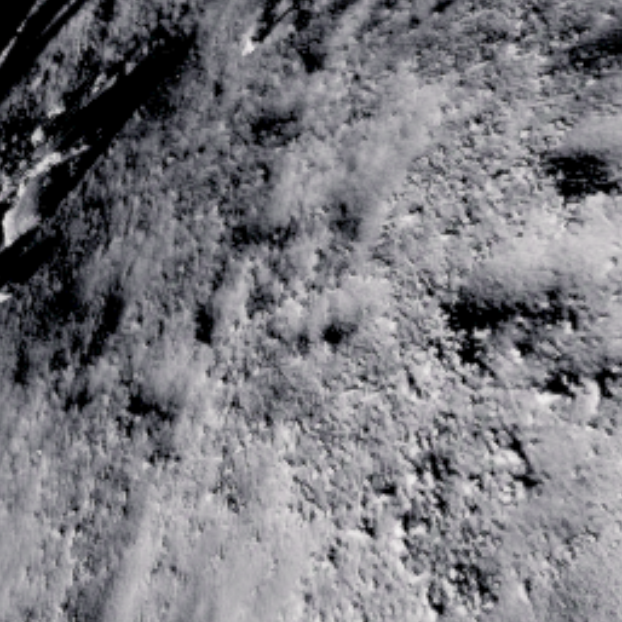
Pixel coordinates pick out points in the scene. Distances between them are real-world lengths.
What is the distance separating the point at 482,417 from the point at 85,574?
162 inches

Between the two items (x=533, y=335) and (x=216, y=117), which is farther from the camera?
(x=216, y=117)

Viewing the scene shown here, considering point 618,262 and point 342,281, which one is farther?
point 342,281

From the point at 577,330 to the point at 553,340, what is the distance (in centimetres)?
14

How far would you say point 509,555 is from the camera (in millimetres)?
3716

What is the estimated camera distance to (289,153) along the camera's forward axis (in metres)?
8.91

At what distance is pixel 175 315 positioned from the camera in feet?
27.6

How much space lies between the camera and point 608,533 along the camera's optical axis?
3433 mm

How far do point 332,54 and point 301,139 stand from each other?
1.58 meters

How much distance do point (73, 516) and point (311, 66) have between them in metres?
6.25

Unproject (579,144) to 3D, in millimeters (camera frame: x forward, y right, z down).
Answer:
(5046, 1635, -1052)

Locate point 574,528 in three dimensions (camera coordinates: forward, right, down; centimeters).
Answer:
(356, 111, 93)

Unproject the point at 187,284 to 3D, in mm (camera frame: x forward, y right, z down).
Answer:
(8685, -1439, -315)

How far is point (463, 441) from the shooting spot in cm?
433

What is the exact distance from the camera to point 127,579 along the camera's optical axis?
6179 mm

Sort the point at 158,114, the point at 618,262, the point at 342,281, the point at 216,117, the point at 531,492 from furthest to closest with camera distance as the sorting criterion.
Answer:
the point at 158,114 → the point at 216,117 → the point at 342,281 → the point at 618,262 → the point at 531,492

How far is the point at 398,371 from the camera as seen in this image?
16.7 feet

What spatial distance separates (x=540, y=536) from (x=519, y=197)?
2.34 metres

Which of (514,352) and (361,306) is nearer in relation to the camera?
(514,352)

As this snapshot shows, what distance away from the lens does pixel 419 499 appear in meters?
4.32

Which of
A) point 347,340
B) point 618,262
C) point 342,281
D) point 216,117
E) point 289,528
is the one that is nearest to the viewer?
point 618,262

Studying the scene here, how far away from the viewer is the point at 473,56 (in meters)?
6.87

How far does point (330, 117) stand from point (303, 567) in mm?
5334
